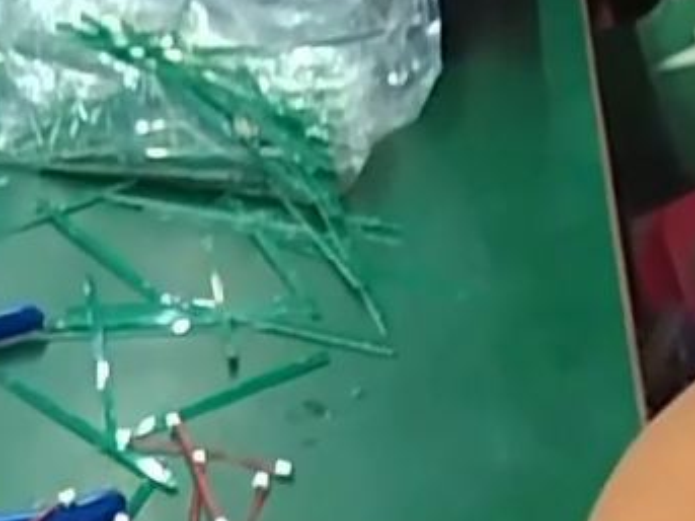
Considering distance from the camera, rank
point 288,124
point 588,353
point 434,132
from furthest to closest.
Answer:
point 434,132, point 288,124, point 588,353

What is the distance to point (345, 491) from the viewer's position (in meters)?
0.384

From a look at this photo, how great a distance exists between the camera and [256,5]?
0.540m

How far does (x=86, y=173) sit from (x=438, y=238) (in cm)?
15.4

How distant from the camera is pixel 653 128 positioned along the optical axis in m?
1.086

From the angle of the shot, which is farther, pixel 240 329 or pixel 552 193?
pixel 552 193

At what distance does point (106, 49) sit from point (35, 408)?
7.79 inches

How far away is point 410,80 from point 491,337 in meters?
0.173

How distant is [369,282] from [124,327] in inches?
3.71

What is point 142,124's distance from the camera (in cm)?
52.5

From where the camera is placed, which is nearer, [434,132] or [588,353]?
[588,353]

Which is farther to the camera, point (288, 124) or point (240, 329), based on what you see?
point (288, 124)

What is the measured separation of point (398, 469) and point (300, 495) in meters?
0.033

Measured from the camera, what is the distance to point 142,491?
38.0cm

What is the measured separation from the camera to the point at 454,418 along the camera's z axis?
1.353ft

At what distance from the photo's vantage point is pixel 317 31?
527 mm

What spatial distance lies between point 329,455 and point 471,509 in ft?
0.159

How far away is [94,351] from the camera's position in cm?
43.8

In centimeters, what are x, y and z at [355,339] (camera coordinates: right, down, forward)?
(0.3, 2.8, 44.5)

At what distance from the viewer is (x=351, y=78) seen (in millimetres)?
536

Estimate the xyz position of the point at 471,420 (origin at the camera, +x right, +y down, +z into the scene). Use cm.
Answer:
(4.0, 5.2, 41.2)

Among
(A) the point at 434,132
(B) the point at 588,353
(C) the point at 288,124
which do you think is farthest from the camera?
(A) the point at 434,132

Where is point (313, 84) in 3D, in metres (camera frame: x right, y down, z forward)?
(-0.015, -0.077, 0.534)
